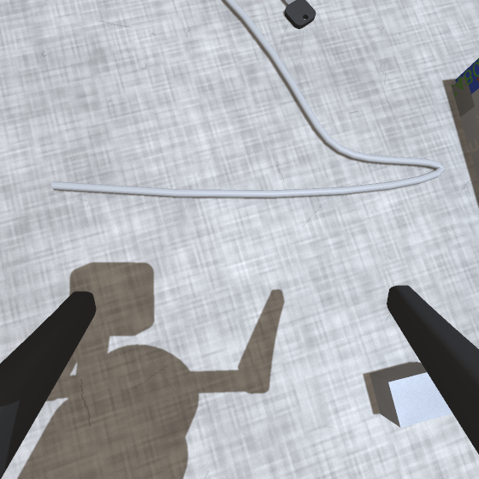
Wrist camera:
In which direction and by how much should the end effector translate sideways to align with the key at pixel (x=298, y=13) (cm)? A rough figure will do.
My estimate is 4 cm to the right.
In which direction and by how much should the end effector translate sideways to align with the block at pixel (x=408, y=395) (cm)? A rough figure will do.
My estimate is 9 cm to the right.
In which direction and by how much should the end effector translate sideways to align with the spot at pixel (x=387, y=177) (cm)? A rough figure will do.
My estimate is 10 cm to the right.
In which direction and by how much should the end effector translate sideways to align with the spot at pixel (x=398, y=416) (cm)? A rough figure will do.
My estimate is 8 cm to the right.
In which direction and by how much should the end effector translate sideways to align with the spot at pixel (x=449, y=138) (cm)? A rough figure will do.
My estimate is 14 cm to the right.
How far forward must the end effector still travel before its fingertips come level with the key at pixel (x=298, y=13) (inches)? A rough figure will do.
Roughly 7 in.
